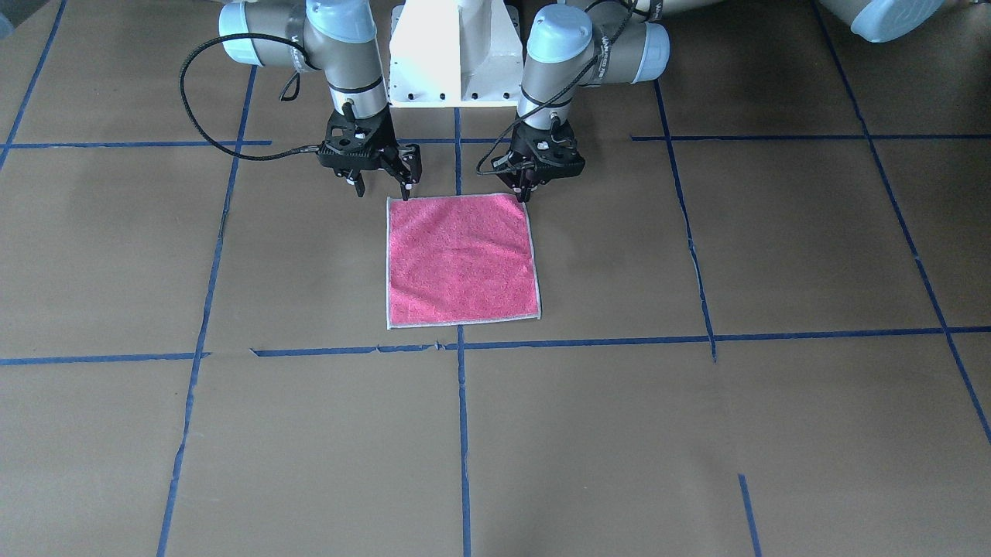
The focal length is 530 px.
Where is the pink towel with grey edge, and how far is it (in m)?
(464, 259), 0.890 m
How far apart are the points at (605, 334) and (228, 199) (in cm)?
67.9
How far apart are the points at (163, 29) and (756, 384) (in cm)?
128.3
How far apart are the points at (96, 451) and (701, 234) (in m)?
0.990
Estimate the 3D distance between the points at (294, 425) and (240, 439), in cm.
7.5
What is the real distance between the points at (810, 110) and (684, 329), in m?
0.572
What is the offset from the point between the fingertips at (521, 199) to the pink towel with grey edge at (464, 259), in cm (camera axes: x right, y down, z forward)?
-9.8, 10.9, -5.2
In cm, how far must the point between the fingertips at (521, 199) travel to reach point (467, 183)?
10.3
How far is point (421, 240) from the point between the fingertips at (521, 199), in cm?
19.1
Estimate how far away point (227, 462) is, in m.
0.753
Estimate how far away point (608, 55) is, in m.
0.695
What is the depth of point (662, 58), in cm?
71.9
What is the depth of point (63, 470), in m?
0.738
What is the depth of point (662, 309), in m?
0.877
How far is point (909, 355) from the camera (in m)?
0.859
